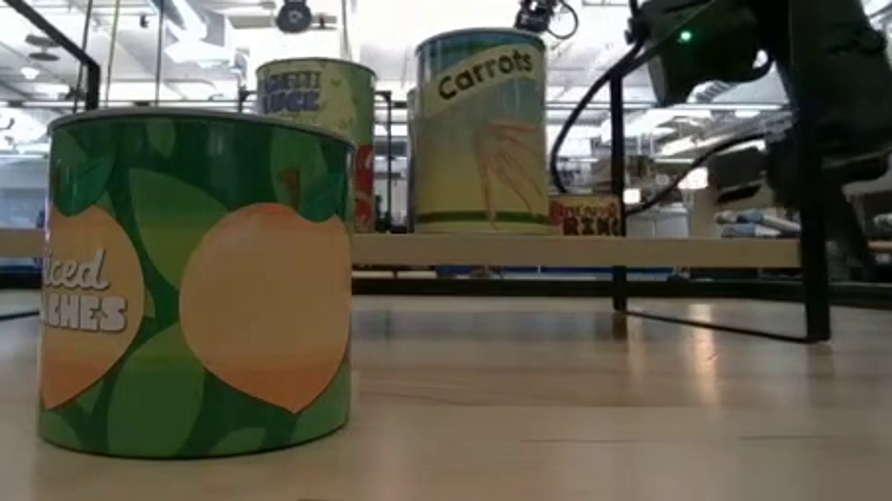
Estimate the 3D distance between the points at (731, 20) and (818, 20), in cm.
4.8
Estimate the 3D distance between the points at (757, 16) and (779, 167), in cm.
11.9
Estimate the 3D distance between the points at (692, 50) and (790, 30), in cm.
5.9
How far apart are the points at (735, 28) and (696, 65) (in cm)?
3.2
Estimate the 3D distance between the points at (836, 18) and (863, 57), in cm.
3.1
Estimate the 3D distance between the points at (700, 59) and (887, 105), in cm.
10.5
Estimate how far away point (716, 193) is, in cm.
41.7
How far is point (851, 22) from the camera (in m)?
0.401
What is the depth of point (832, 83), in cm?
39.4
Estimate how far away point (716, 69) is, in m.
0.437
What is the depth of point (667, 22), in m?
0.441
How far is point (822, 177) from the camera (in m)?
0.380
